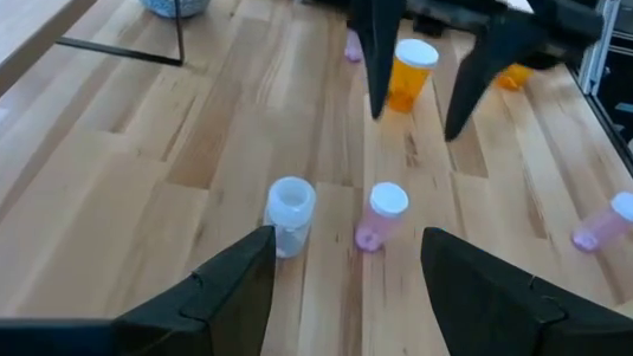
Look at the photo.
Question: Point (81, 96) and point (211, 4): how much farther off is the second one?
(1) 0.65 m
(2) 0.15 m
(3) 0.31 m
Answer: (2)

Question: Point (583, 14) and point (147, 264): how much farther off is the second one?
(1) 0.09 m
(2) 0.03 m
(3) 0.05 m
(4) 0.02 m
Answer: (3)

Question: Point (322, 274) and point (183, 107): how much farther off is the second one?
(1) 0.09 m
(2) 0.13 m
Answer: (1)

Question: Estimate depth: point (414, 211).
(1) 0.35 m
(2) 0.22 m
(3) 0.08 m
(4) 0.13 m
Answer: (1)

